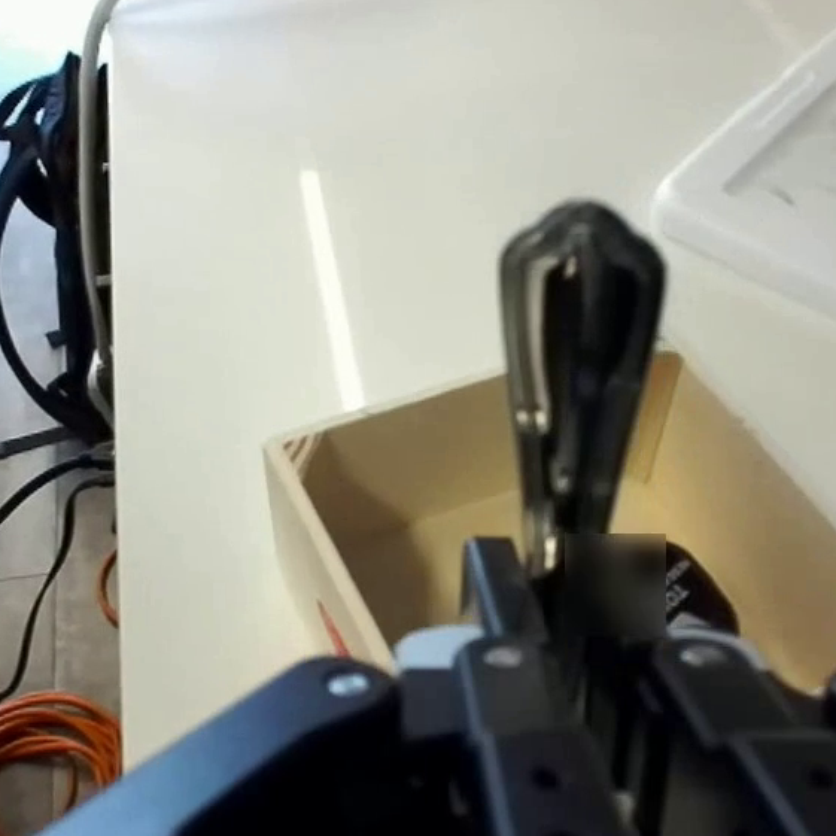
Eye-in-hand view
Compute the real length of the spatula at (592, 367). No need to be exact. Don't use digits.
Four centimetres.
Does the spatula at (592, 367) measure wider than 3 centimetres across?
No.
Tell me how far into the scene the spatula at (592, 367) sits, measured from the camera. No need to be exact. Don't use digits.
Fourteen centimetres.
